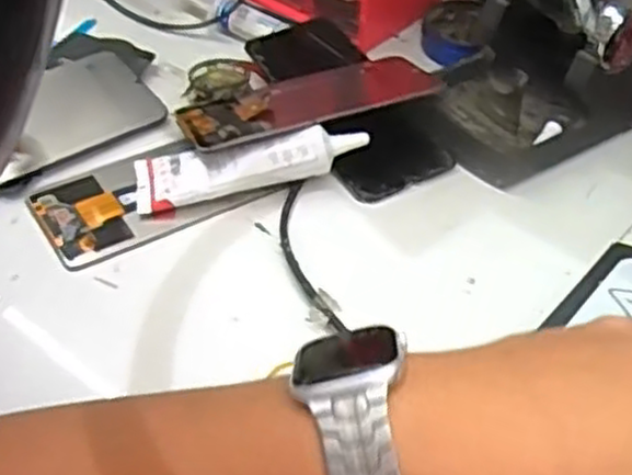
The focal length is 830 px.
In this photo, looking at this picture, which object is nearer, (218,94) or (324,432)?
(324,432)

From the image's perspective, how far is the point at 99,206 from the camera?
19.21 inches

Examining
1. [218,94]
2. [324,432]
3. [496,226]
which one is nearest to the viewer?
[324,432]

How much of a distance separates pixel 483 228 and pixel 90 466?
289 mm

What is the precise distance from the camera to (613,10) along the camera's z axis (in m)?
0.476

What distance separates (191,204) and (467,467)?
0.272 meters

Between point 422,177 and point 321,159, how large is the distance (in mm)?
69

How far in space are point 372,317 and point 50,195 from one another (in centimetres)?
20.8

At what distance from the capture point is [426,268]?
46.4 centimetres

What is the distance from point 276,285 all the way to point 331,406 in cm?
18.6

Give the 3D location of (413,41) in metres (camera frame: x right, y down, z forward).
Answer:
(0.073, -0.145, 0.630)

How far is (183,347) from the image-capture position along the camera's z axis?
1.383ft

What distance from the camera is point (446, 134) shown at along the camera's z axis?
0.528 metres

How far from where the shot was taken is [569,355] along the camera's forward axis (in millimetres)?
286

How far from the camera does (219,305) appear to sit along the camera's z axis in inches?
17.29

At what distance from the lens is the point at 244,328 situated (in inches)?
16.95

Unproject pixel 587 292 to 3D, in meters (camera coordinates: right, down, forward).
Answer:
(0.149, 0.031, 0.450)

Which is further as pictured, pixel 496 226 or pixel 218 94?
pixel 218 94

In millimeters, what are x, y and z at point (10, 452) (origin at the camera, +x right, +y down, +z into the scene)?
(-106, 75, 286)

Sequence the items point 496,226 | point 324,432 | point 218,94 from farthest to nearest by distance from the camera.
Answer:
1. point 218,94
2. point 496,226
3. point 324,432

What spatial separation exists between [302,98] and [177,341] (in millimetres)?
195

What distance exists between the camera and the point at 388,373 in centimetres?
26.6
